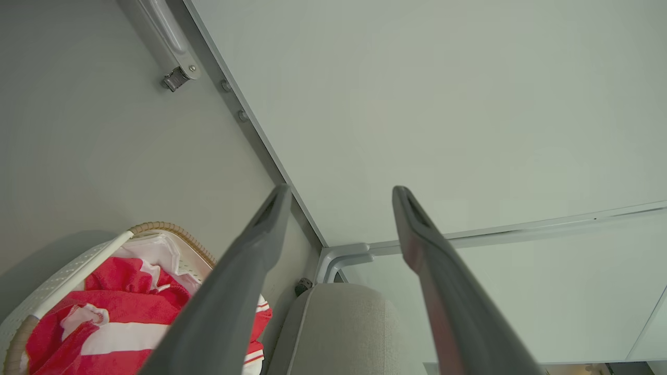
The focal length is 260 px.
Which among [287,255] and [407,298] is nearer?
[287,255]

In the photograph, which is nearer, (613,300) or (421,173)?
(421,173)

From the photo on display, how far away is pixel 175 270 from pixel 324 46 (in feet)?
1.75

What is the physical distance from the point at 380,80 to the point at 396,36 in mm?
97

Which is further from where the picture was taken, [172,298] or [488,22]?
[488,22]

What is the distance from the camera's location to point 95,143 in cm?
40.9

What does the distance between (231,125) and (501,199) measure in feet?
2.65

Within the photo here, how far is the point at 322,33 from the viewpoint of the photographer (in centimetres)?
55.7

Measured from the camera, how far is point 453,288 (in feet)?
0.21

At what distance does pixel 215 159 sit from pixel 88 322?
44.7cm

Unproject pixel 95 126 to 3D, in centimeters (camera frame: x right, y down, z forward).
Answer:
(-40.8, -8.9, 41.5)

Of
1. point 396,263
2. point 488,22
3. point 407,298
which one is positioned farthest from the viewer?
point 407,298

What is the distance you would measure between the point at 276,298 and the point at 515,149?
0.78 meters

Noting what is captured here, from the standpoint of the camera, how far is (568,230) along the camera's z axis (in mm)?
745

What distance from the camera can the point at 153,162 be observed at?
0.50m

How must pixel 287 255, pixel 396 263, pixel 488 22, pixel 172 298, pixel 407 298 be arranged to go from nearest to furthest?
1. pixel 172 298
2. pixel 488 22
3. pixel 287 255
4. pixel 396 263
5. pixel 407 298

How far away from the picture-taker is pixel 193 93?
2.039ft

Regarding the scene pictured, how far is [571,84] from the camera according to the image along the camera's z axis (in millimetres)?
518

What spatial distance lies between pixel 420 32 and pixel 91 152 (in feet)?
2.12

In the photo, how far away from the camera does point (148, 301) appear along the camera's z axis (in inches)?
13.30

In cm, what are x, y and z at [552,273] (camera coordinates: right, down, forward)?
(75.9, 33.1, 85.5)

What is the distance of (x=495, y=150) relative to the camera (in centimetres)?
64.3

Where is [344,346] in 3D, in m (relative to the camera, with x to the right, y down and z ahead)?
(0.023, 0.385, 0.572)
